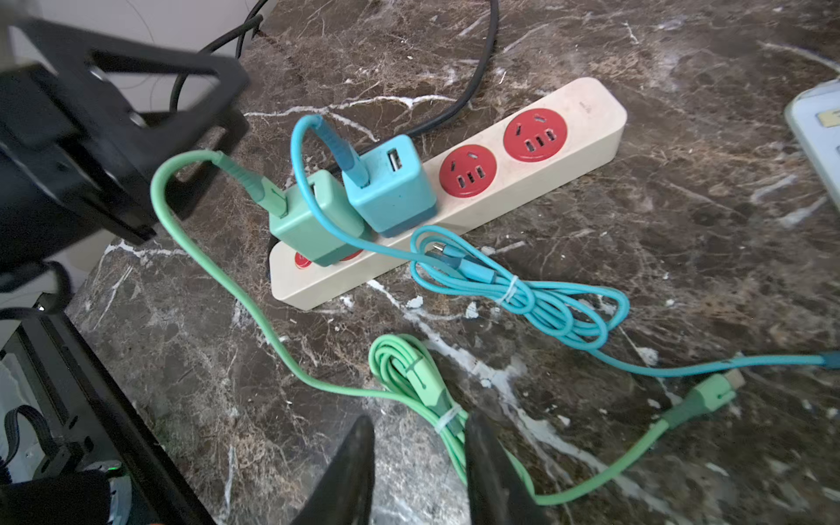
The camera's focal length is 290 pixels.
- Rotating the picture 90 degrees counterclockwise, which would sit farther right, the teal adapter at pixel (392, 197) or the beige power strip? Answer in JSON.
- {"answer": "the teal adapter"}
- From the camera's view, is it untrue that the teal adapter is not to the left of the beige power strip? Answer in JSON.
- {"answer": "yes"}
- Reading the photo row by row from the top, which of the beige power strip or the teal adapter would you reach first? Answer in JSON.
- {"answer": "the beige power strip"}
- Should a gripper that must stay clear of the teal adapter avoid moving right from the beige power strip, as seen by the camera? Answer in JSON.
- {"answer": "no"}
